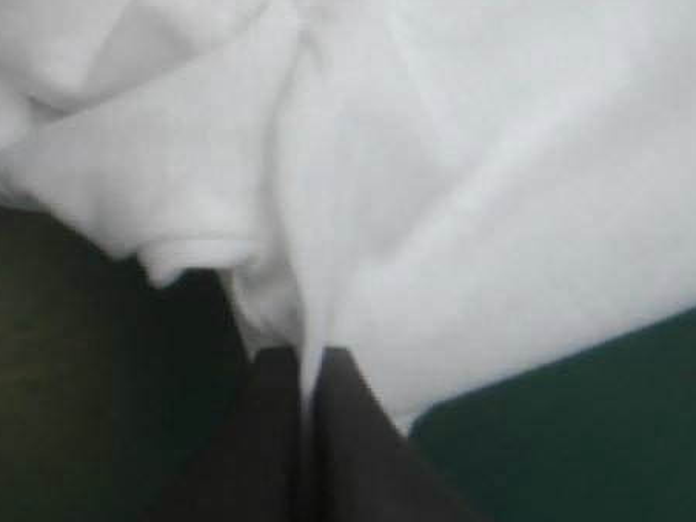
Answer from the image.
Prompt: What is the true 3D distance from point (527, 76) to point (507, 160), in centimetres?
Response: 2.2 centimetres

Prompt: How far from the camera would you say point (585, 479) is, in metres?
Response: 0.207 metres

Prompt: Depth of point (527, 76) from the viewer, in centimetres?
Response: 17.8 centimetres

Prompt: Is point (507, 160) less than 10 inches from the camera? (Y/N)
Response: Y

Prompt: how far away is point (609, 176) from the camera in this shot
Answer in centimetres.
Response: 18.0 centimetres

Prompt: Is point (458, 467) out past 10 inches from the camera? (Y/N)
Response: N

